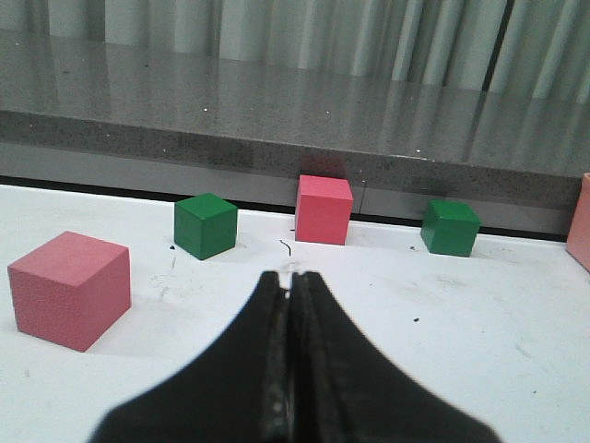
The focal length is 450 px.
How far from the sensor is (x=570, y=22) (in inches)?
43.15

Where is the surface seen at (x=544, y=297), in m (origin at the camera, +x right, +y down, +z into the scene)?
(0.262, 0.102, 0.480)

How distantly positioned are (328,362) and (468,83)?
1214mm

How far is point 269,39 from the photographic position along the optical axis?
3.705ft

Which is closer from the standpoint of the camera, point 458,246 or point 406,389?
point 406,389

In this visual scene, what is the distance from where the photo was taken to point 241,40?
3.566ft

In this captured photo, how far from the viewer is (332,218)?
511 millimetres

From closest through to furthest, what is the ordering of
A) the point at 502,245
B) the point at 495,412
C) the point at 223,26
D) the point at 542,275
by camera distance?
the point at 495,412 → the point at 542,275 → the point at 502,245 → the point at 223,26

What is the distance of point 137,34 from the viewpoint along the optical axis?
1.107m

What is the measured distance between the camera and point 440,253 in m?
0.536

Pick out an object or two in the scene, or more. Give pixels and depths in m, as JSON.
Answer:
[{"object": "green cube", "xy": [205, 224], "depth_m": 0.449}]

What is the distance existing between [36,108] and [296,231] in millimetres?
347

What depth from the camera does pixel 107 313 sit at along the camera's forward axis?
0.354m

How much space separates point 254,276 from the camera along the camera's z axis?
44.9 centimetres

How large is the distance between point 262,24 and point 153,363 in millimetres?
947

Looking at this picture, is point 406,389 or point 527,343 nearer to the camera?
point 406,389

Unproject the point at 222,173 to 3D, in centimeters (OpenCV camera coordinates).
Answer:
(-9.2, -3.5, 56.9)

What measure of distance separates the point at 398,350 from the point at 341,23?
3.036 feet
